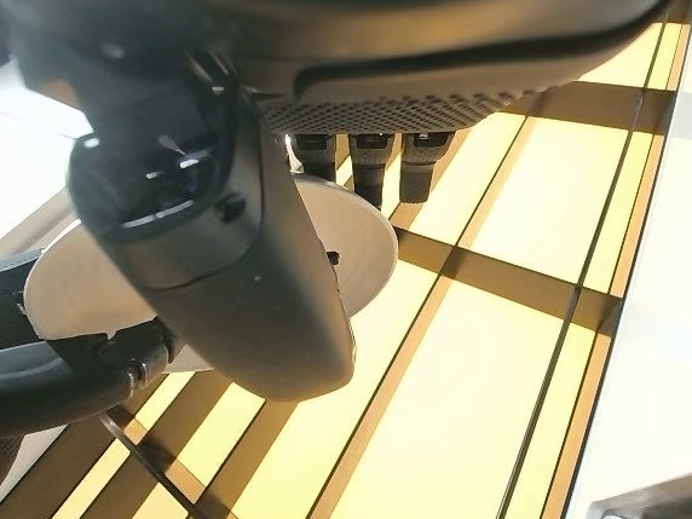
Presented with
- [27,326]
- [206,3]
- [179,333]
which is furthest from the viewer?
[27,326]

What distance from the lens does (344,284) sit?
7.46 inches

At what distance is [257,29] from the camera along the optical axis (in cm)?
4.5

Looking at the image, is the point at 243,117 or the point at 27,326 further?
the point at 27,326

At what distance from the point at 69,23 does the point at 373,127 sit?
53 mm

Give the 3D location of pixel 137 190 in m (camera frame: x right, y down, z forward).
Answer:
(-0.032, -0.011, 0.055)

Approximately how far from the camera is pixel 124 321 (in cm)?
18.2

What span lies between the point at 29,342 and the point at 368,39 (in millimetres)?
245

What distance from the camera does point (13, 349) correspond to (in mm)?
177

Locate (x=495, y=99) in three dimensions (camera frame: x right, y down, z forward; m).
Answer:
(0.024, -0.026, 0.062)

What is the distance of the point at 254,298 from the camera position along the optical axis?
2.50 inches

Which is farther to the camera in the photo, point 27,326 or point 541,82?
point 27,326

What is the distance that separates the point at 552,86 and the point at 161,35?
0.054m

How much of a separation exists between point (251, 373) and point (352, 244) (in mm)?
99

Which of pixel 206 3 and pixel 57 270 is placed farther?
pixel 57 270

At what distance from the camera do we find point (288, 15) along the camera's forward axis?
4.3 centimetres

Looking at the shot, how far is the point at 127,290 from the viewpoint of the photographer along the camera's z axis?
0.569ft

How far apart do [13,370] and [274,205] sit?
191 millimetres

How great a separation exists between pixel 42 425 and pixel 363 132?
0.201m

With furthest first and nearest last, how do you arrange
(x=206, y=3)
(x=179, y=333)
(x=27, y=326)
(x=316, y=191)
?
(x=27, y=326), (x=316, y=191), (x=179, y=333), (x=206, y=3)

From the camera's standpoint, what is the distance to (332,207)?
149mm

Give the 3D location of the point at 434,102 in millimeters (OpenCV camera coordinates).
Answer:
(15, -27, 65)

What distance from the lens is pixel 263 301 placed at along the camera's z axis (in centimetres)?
6.5
